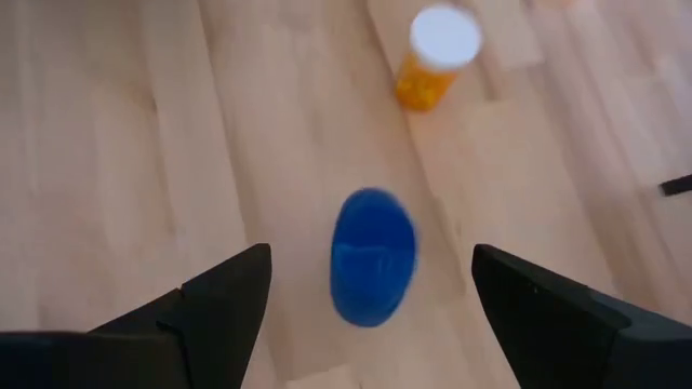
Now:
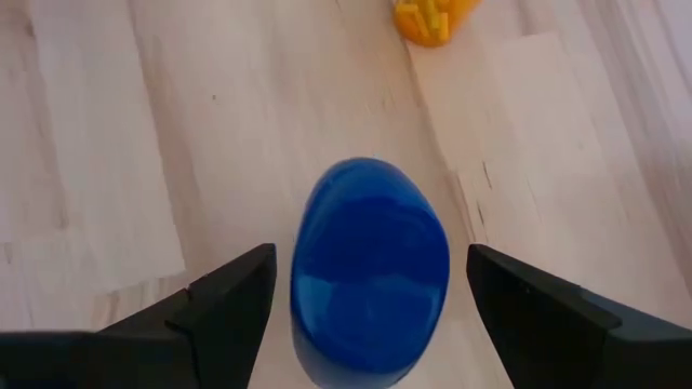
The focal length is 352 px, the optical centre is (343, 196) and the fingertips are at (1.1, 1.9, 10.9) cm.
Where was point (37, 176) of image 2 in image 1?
[155, 200]
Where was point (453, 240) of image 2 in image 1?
[430, 242]
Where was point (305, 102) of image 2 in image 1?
[334, 151]
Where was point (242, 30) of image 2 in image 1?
[291, 103]
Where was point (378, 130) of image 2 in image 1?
[385, 169]
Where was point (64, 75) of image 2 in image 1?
[174, 136]
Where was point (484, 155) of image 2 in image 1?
[461, 186]
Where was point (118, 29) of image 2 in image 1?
[209, 106]
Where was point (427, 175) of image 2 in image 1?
[418, 200]
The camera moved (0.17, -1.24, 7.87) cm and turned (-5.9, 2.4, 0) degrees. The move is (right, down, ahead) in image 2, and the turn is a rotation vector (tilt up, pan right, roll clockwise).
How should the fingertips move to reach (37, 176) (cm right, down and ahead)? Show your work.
In image 1: (155, 200)
Lens distortion: small
Corrected for the turn = (155, 200) rotated by (5.9, -2.4, 0) degrees = (135, 163)
Parallax in x = 135 − 37 = 98 px
Pixels from centre = 135 − 343 = -208 px
Depth = (focal length × move right − pixels from centre × move ahead) ÷ parallax = (352 × 0.17 − (-208) × 7.87) ÷ 98 = (59.84 − (-1636.96)) ÷ 98 = 1696.8 ÷ 98 = 17.3 cm
Right of the camera ≈ -15.3 cm
Down from the camera ≈ -1.0 cm
Offset = (right, down, depth) − fingertips = (-15.3, -1.0, 17.3) − (1.1, 1.9, 10.9) = (-16.4, -2.9, 6.4) cm
Is that point where the fingertips would close? no
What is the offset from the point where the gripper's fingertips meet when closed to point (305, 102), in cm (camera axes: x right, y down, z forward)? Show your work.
In image 1: (334, 151)
Lens distortion: small
Corrected for the turn = (334, 151) rotated by (5.9, -2.4, 0) degrees = (319, 113)
Parallax in x = 319 − 305 = 14 px
Pixels from centre = 319 − 343 = -24 px
Depth = (focal length × move right − pixels from centre × move ahead) ÷ parallax = (352 × 0.17 − (-24) × 7.87) ÷ 14 = (59.84 − (-188.88)) ÷ 14 = 248.72 ÷ 14 = 17.8 cm
Right of the camera = (x − centre x) × depth ÷ focal length = (305 − 343) × 17.8 ÷ 352 = -1.9 cm
Down from the camera = (y − centre y) × depth ÷ focal length = (102 − 196) × 17.8 ÷ 352 = -4.8 cm
Offset = (right, down, depth) − fingertips = (-1.9, -4.8, 17.8) − (1.1, 1.9, 10.9) = (-3.0, -6.7, 6.9) cm
Is that point where the fingertips would close? no
